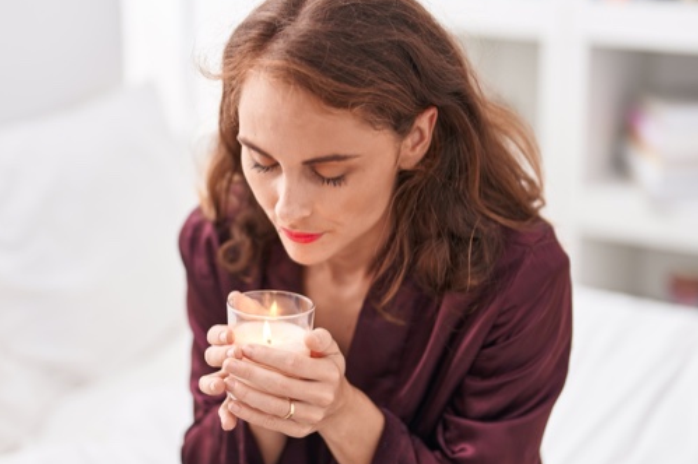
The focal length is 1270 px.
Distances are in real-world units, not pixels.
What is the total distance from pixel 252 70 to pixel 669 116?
1753 millimetres

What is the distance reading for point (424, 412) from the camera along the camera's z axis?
1366mm

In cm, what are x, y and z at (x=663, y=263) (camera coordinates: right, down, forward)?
(79, 8, 322)

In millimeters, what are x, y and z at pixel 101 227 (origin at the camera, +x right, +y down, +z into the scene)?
(-409, -8, 2078)

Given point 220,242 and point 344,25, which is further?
point 220,242

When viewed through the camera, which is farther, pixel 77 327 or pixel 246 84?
pixel 77 327

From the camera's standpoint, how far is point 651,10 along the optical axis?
2.76 m

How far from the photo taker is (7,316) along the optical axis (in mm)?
1935

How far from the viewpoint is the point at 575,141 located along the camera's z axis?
2.93 meters

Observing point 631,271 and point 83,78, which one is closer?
point 83,78

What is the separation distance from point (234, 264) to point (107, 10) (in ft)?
3.75

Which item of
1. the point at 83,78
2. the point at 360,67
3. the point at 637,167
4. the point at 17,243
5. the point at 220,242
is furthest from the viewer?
the point at 637,167

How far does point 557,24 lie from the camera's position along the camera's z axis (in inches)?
113

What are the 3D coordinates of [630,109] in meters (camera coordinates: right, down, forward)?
(0.67, -0.29, 3.07)

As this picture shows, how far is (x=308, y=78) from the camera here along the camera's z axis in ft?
3.81

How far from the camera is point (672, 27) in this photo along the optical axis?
8.98 ft

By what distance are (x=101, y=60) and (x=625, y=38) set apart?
114 cm

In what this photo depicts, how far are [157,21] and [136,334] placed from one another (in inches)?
35.0

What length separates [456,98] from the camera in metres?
1.30

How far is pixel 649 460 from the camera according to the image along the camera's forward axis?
1.80m

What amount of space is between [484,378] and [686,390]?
0.74m

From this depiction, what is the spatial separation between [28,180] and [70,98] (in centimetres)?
38

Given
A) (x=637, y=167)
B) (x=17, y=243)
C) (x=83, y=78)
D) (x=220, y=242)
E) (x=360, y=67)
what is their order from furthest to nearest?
1. (x=637, y=167)
2. (x=83, y=78)
3. (x=17, y=243)
4. (x=220, y=242)
5. (x=360, y=67)
